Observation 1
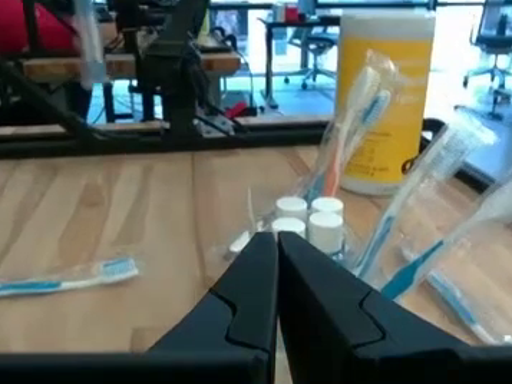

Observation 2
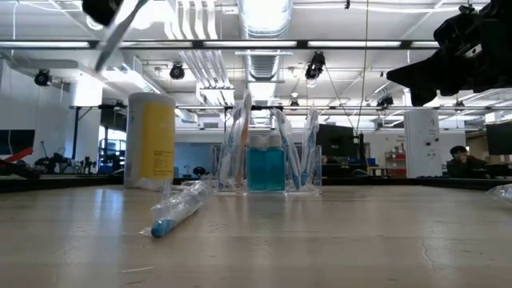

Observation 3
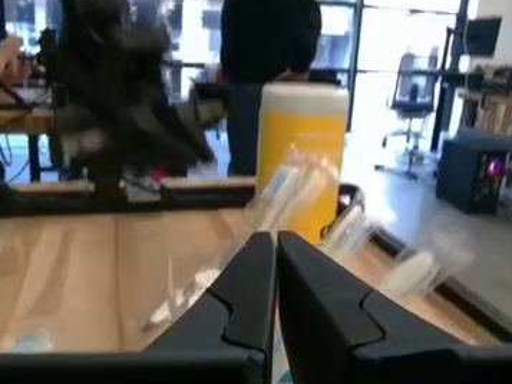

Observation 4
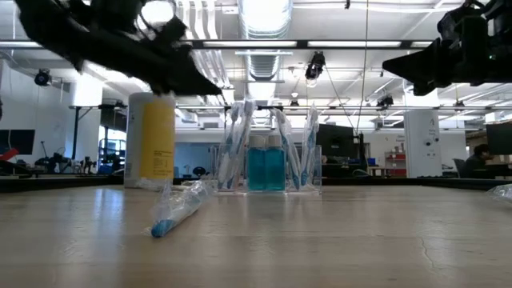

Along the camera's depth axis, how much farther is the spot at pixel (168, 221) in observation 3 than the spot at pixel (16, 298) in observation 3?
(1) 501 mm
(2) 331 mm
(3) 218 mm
(3) 218 mm
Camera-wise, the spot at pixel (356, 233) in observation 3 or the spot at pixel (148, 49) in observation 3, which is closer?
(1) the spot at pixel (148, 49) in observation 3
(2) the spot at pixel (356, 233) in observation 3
(2) the spot at pixel (356, 233) in observation 3
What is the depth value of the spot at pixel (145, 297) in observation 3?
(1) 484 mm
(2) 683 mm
(1) 484 mm
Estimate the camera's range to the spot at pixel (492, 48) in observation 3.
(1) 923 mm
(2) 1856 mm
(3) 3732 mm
(3) 3732 mm
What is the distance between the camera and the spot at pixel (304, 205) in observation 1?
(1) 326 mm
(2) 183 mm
(1) 326 mm
